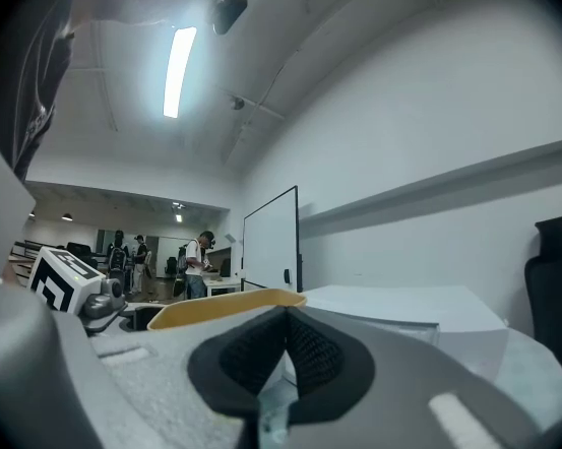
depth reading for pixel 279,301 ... 0.22 m
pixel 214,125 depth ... 2.20 m
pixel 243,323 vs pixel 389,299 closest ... pixel 243,323
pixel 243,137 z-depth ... 2.42 m
